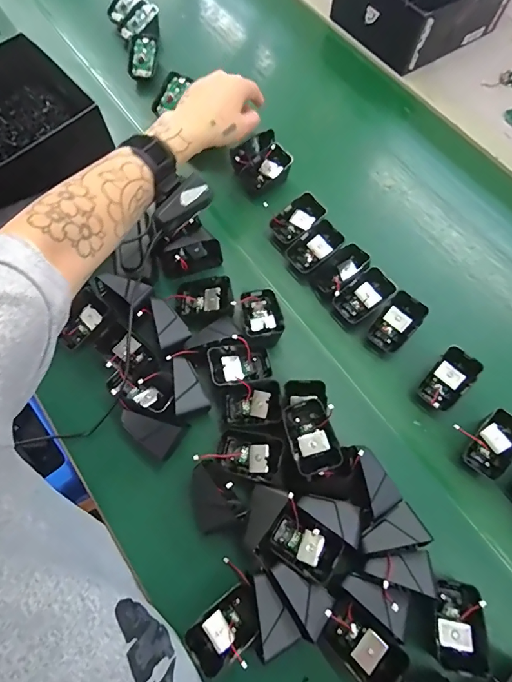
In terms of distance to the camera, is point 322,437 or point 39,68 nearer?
point 322,437

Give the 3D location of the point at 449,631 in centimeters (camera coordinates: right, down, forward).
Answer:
(17.4, 26.1, 36.6)

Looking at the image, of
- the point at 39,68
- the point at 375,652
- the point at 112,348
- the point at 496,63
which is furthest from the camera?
the point at 496,63

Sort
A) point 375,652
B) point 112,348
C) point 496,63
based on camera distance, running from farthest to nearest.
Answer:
point 496,63 → point 112,348 → point 375,652

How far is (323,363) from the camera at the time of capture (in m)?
0.52

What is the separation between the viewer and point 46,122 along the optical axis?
22.17 inches

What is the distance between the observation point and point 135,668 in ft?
0.76

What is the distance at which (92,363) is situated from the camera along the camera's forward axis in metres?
0.48

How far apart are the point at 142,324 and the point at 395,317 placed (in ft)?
1.00

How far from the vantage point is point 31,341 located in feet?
0.93

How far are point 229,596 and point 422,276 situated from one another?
43.2 cm

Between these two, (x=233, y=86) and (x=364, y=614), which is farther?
(x=233, y=86)

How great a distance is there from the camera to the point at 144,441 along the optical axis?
0.41 meters

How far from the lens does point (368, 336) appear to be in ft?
1.61

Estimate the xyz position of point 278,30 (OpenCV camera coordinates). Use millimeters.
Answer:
(65, -911, 1198)

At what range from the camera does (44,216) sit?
32.6 cm

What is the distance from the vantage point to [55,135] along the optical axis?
1.621 feet

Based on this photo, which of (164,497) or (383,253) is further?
(383,253)

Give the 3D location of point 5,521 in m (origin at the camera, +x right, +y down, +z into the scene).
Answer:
(-0.140, 0.101, 0.228)

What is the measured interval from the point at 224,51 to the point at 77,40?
60.0cm

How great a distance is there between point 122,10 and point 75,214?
1.870ft

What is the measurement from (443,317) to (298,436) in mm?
249

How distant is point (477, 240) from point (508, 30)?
468 mm
